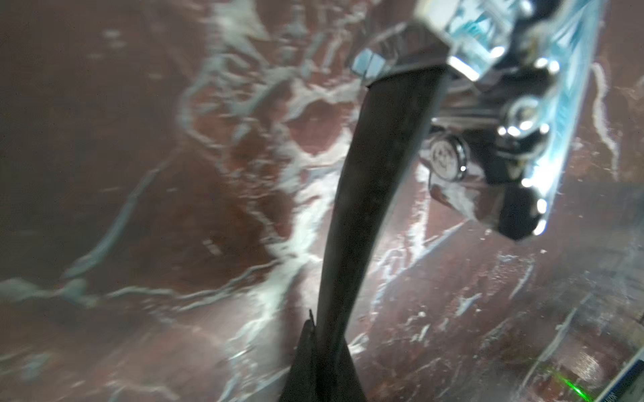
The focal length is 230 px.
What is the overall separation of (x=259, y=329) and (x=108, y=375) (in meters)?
0.060

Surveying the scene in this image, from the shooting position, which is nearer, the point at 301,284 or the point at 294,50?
the point at 294,50

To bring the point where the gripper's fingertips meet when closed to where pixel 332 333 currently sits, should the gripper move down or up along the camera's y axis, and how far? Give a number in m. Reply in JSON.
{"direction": "up", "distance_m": 0.017}

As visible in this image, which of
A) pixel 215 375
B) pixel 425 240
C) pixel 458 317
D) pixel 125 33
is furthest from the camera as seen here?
pixel 458 317

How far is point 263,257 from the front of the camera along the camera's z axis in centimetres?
10.4

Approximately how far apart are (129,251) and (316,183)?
78 millimetres

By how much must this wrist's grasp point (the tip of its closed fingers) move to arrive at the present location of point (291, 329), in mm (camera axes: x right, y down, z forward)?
(-16, 12, 22)

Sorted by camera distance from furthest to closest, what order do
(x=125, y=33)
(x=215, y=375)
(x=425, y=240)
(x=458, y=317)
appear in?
(x=458, y=317)
(x=425, y=240)
(x=215, y=375)
(x=125, y=33)

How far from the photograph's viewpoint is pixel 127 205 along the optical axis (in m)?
0.082

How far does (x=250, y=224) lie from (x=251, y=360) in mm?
67

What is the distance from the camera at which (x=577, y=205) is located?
18.7 centimetres

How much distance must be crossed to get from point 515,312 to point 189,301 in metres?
0.242

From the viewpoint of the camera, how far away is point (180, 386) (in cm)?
10.3

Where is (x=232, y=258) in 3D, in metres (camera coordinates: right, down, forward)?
(-0.039, 0.024, 0.099)

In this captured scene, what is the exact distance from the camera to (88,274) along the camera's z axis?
8.3 centimetres

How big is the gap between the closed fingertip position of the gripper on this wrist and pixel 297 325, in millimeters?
28

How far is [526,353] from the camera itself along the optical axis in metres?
0.210

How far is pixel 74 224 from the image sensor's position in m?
0.078

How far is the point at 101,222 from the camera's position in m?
0.081

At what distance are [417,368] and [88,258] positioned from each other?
194 mm

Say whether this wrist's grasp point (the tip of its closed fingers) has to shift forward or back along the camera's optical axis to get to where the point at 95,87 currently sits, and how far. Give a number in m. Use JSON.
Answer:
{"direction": "back", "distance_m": 0.022}

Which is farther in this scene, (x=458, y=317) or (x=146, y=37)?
(x=458, y=317)

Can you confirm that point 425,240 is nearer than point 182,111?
No

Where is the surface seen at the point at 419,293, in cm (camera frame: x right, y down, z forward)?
(6.2, 5.5, 14.4)

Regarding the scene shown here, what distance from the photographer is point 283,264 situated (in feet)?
0.354

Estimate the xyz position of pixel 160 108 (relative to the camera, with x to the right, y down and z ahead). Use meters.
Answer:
(-0.057, -0.031, 0.080)

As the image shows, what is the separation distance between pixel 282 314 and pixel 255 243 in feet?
0.128
